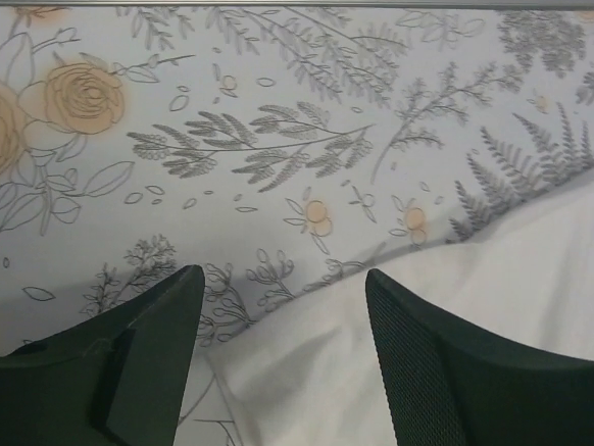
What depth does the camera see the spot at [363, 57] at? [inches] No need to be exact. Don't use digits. eight inches
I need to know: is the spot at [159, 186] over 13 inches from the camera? no
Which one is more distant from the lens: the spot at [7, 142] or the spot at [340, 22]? the spot at [340, 22]
